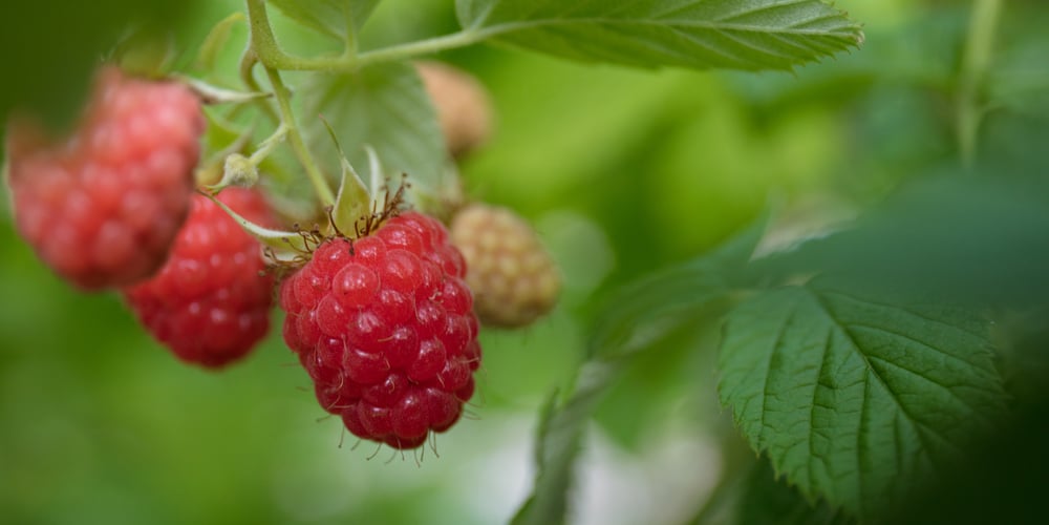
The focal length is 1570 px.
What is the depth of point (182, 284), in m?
0.186
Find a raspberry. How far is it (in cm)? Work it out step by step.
Position in the image: (387, 330)
Opposite edges: (368, 237), (410, 447)
Size in pixels = √((410 - 368)² + (447 - 237)²) = 214 px
True size ≈ 2.3 cm
Distance = focal length · true size / size in pixels = 1570 · 2.3 / 214 = 16.9 cm
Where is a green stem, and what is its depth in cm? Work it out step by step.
Position in the image: (298, 139)
Opposite edges: (268, 67), (327, 205)
Size in pixels = √((327 - 268)² + (205 - 67)²) = 150 px
True size ≈ 1.6 cm
Distance = focal length · true size / size in pixels = 1570 · 1.6 / 150 = 16.7 cm
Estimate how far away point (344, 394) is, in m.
0.165
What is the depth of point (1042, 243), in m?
0.121
